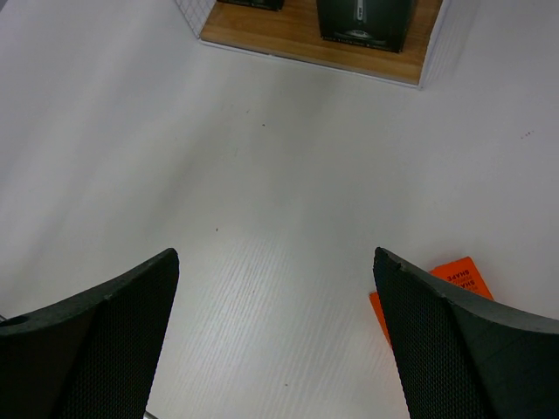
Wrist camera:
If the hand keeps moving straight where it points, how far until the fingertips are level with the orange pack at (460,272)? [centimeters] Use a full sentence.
The approach depth from the fingertips to the orange pack at (460,272) is about 7.3 cm.
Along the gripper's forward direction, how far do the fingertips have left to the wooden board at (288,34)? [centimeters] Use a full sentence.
Looking down the gripper's axis, the fingertips are behind the wooden board at (288,34) by 36.0 cm.
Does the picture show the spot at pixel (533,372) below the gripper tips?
Yes.
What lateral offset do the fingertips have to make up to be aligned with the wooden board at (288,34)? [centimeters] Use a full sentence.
The sideways correction needed to align the end effector with the wooden board at (288,34) is 1.8 cm right.
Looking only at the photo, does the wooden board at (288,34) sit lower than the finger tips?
No.
